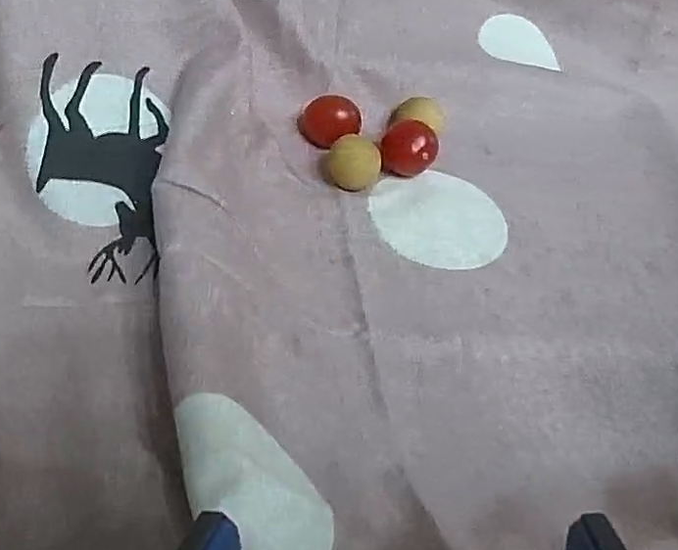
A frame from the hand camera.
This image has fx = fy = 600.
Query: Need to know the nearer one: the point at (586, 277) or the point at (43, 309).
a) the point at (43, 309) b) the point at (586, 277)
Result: a) the point at (43, 309)
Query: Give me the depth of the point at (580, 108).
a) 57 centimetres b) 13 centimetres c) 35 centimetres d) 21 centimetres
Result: c) 35 centimetres
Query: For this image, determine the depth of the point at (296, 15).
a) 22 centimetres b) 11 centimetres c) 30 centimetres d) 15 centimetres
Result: c) 30 centimetres
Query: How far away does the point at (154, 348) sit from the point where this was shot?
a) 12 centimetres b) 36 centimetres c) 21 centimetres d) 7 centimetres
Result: c) 21 centimetres
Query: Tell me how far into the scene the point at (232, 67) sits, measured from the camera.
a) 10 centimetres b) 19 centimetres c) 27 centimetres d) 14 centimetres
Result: c) 27 centimetres
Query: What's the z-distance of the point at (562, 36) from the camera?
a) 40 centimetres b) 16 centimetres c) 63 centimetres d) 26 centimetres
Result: a) 40 centimetres
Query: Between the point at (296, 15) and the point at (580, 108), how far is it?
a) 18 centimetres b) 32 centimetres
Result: a) 18 centimetres
